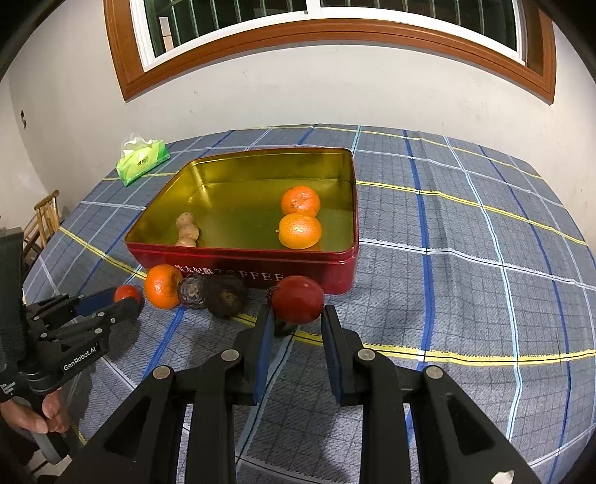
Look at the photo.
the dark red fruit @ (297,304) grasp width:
2.8 cm
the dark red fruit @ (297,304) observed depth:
11.2 cm
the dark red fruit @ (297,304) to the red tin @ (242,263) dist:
7.8 cm
